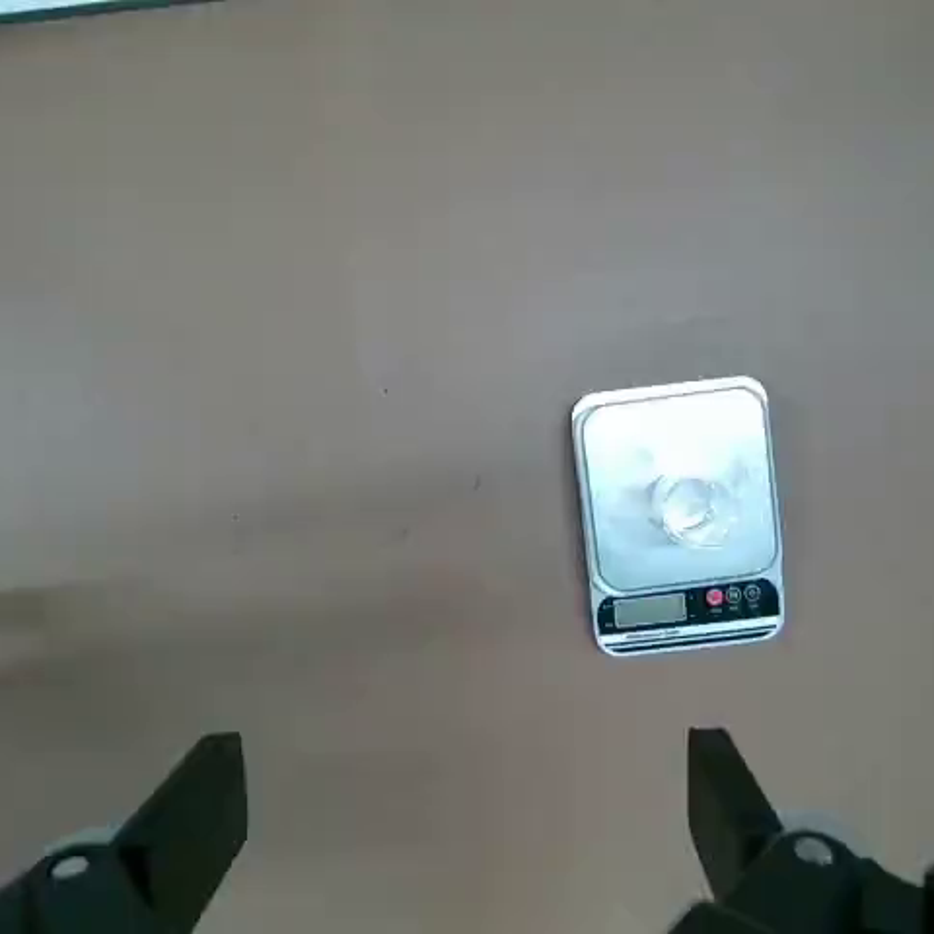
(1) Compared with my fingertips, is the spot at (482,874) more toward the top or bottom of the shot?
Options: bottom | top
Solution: bottom
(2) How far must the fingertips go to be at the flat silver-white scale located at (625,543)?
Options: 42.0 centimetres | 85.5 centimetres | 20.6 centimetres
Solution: 42.0 centimetres
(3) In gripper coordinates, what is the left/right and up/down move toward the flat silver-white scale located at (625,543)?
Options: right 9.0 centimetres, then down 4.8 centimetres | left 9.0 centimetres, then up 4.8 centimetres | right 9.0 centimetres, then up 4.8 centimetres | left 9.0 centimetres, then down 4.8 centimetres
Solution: right 9.0 centimetres, then down 4.8 centimetres
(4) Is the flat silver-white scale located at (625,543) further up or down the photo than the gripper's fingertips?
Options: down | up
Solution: up
